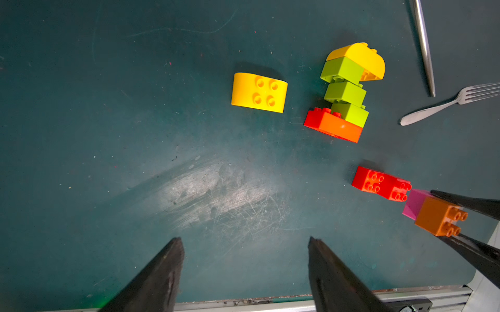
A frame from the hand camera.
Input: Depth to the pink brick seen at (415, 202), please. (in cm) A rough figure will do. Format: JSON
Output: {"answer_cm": 21}
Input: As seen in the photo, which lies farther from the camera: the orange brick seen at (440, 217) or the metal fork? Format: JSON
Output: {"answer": "metal fork"}
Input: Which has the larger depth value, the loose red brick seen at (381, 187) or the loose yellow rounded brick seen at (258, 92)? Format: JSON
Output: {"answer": "loose red brick"}
